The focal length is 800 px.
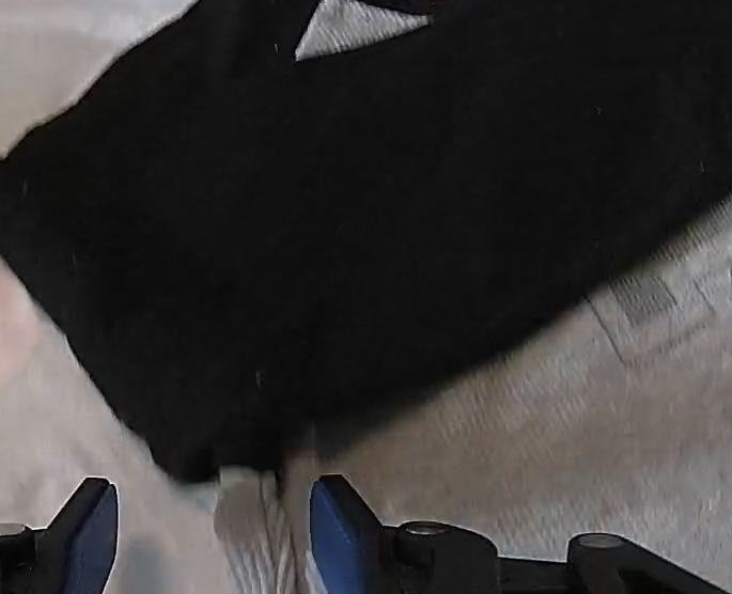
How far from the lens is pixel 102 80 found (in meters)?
0.249

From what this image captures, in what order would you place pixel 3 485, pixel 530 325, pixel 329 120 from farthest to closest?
pixel 329 120 > pixel 530 325 > pixel 3 485

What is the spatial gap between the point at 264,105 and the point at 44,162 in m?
0.070

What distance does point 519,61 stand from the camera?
10.19 inches

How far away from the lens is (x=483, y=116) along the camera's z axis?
0.796ft

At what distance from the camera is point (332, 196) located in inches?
8.74

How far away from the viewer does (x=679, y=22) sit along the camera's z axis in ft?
0.910

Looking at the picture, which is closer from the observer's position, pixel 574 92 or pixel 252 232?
pixel 252 232

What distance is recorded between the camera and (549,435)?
0.197m

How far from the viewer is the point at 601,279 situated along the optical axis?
219 mm

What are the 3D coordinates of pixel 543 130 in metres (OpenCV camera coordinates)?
(0.056, -0.051, 0.241)

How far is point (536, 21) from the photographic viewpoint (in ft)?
0.897

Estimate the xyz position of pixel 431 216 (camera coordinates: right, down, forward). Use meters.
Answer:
(0.018, -0.022, 0.220)

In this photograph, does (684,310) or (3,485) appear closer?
(3,485)

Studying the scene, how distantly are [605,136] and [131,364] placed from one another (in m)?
0.158

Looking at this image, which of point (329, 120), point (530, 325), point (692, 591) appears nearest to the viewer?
point (692, 591)

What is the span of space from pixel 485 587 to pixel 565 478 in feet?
0.356

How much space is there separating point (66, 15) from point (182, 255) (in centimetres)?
13.8

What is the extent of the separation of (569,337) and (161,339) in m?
0.108

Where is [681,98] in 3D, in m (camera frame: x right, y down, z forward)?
(0.110, -0.067, 0.254)

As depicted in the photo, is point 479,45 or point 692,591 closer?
point 692,591

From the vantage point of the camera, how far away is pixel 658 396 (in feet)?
0.673

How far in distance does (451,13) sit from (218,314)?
15.0 centimetres
